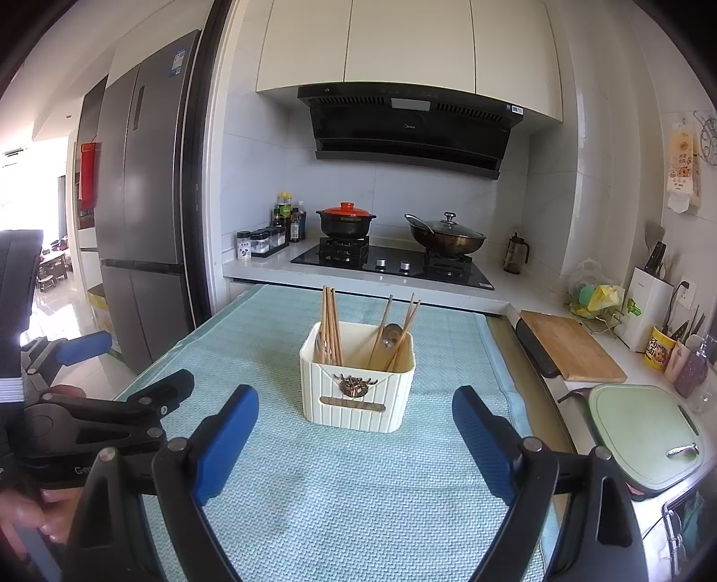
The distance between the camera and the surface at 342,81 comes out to 77.7 cm.
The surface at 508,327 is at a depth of 76.9 cm.
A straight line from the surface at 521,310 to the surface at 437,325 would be 26.2 cm long.
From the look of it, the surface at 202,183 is 76.8 cm from the camera.
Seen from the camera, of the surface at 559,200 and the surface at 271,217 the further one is the surface at 271,217.
